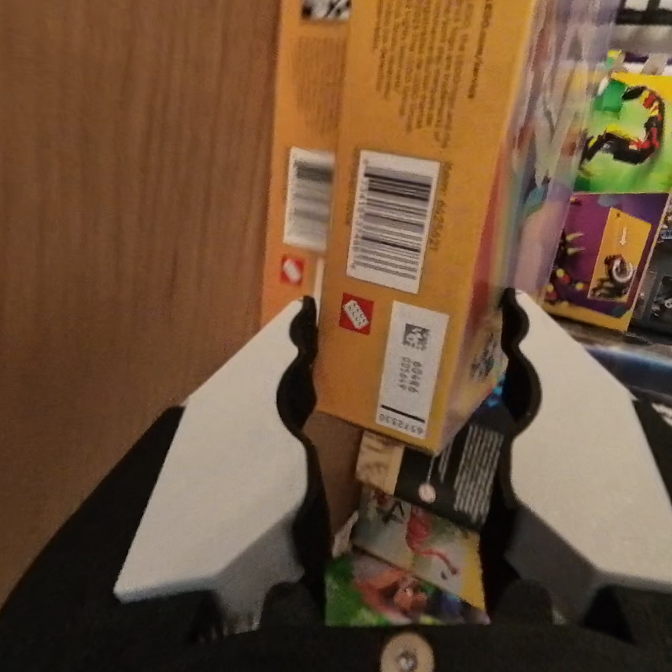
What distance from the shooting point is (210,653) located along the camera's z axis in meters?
0.05

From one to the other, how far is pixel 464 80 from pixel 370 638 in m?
0.11

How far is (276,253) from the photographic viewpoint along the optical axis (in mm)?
181

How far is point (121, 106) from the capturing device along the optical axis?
0.13m

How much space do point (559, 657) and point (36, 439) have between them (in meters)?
0.13

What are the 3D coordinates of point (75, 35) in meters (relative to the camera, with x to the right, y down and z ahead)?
(-0.056, -0.067, 0.116)

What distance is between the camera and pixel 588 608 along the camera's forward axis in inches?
2.31

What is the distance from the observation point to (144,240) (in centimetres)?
14.4

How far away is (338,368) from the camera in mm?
142

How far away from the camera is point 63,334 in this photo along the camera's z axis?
13.4 centimetres

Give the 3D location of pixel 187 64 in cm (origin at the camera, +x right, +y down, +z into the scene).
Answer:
(-3.9, -7.5, 13.9)

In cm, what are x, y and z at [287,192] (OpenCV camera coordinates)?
(-1.5, -5.1, 17.3)

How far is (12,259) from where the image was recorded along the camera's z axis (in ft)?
0.39

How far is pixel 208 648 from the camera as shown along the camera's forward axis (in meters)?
0.06
